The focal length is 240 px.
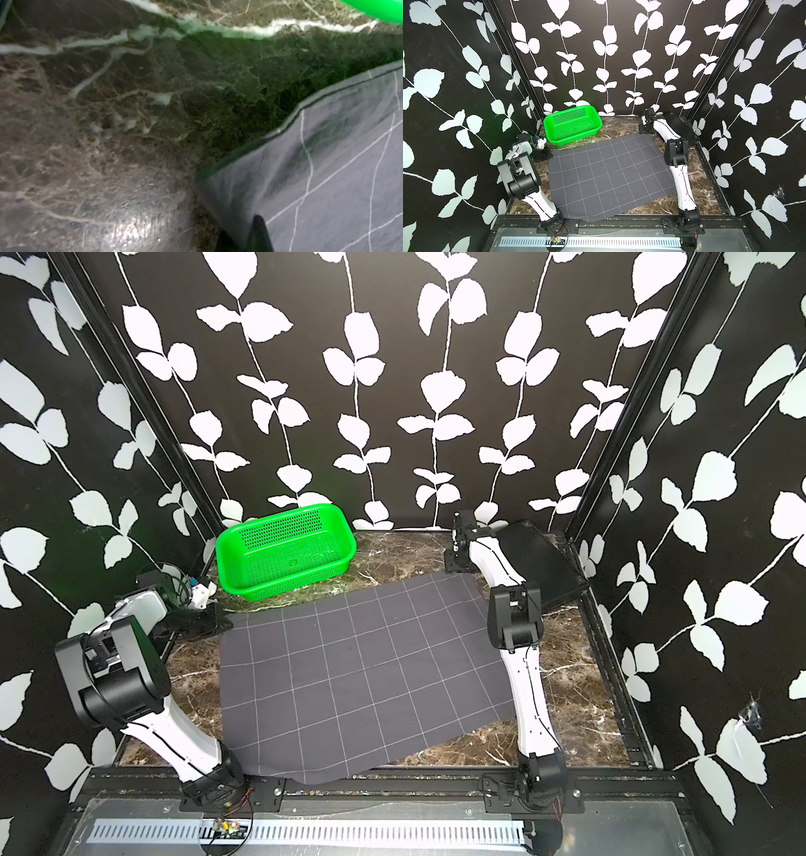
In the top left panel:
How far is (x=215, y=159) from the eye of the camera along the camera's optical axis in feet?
0.480

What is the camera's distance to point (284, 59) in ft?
0.464

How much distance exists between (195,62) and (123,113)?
1.72 inches

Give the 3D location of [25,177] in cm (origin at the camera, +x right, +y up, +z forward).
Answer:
(-7.6, -2.0, 12.9)

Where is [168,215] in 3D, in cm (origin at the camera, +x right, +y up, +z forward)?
(-1.6, -4.6, 14.8)

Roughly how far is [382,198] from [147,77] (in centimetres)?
18.5

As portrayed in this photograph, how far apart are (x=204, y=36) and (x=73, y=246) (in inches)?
4.63

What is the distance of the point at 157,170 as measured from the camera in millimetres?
140

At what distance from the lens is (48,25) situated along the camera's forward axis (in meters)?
0.116

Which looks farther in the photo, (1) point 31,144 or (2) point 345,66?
(2) point 345,66

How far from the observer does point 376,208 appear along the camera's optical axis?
0.166 meters

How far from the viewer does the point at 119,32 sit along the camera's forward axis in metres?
0.122

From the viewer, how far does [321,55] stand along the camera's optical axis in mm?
146

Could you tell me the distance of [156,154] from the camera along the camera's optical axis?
5.45 inches

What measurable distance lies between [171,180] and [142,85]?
51 mm

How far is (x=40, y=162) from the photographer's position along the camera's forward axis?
0.129 m

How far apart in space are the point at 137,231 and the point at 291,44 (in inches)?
5.28

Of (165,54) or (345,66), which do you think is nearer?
(165,54)

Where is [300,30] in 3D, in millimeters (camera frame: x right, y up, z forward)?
(64, 58, 139)

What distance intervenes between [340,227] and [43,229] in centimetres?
17.2
